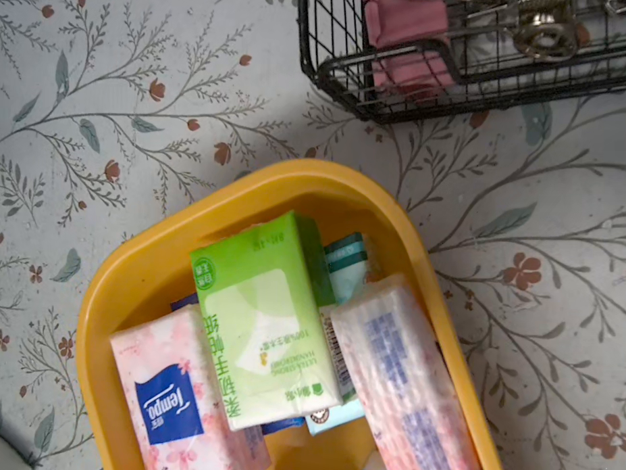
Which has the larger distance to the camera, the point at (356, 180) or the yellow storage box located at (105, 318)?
The yellow storage box located at (105, 318) is deeper.
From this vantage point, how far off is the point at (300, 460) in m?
I'd say 0.239 meters.
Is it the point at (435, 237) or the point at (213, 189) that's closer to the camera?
Going with the point at (435, 237).
